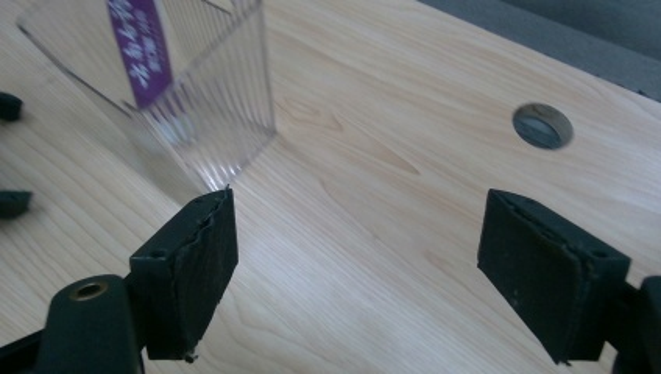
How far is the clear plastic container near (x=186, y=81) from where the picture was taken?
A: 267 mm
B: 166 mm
B
